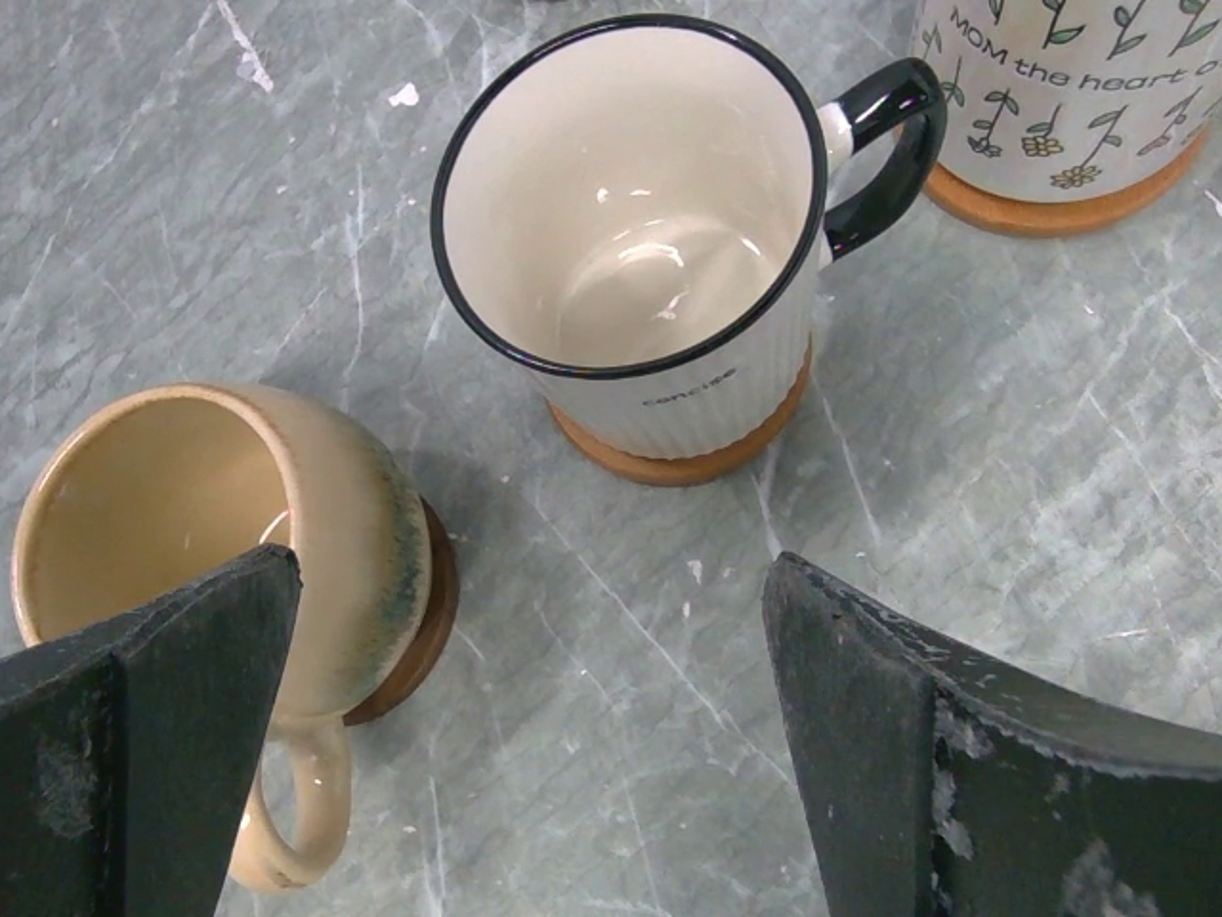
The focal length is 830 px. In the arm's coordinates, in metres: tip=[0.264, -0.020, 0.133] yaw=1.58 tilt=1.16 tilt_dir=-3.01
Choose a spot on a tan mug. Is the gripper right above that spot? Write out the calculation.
Tan mug: pixel (209, 469)
Spot straight below the gripper: (644, 612)
Error right in the picture ≈ -0.125 m
Error up in the picture ≈ 0.039 m
Picture right, in the arm's axes = (cos(yaw), sin(yaw)) = (cos(1.58), sin(1.58)) = (-0.009, 1.000)
Picture up, in the arm's axes = (-sin(yaw), cos(yaw)) = (-1.000, -0.009)
Move = error right × picture right + error up × picture up = -0.125 × (-0.009, 1.000) + 0.039 × (-1.000, -0.009) = (-0.038, -0.125) m
Goal = tip + move = (0.264, -0.020) + (-0.038, -0.125) = (0.226, -0.145) m
Distance to move = √((-0.038)² + (-0.125)²) = 0.131 m
Lined up (within 0.02 m)? 0.131 ≥ 0.02, so no
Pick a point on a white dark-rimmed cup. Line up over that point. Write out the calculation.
White dark-rimmed cup: pixel (631, 214)
Spot straight below the gripper: (644, 612)
Error right in the picture ≈ 0.007 m
Error up in the picture ≈ 0.109 m
Picture right, in the arm's axes = (cos(yaw), sin(yaw)) = (cos(1.58), sin(1.58)) = (-0.009, 1.000)
Picture up, in the arm's axes = (-sin(yaw), cos(yaw)) = (-1.000, -0.009)
Move = error right × picture right + error up × picture up = 0.007 × (-0.009, 1.000) + 0.109 × (-1.000, -0.009) = (-0.109, 0.006) m
Goal = tip + move = (0.264, -0.020) + (-0.109, 0.006) = (0.155, -0.014) m
Distance to move = √((-0.109)² + 0.006²) = 0.109 m
Lined up before moving (within 0.02 m)? 0.109 ≥ 0.02, so no
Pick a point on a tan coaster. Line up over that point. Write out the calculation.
Tan coaster: pixel (1014, 218)
Spot straight below the gripper: (644, 612)
Error right in the picture ≈ 0.119 m
Error up in the picture ≈ 0.118 m
Picture right, in the arm's axes = (cos(yaw), sin(yaw)) = (cos(1.58), sin(1.58)) = (-0.009, 1.000)
Picture up, in the arm's axes = (-sin(yaw), cos(yaw)) = (-1.000, -0.009)
Move = error right × picture right + error up × picture up = 0.119 × (-0.009, 1.000) + 0.118 × (-1.000, -0.009) = (-0.119, 0.118) m
Goal = tip + move = (0.264, -0.020) + (-0.119, 0.118) = (0.145, 0.098) m
Distance to move = √((-0.119)² + 0.118²) = 0.168 m
Lined up before moving (within 0.02 m)? 0.168 ≥ 0.02, so no
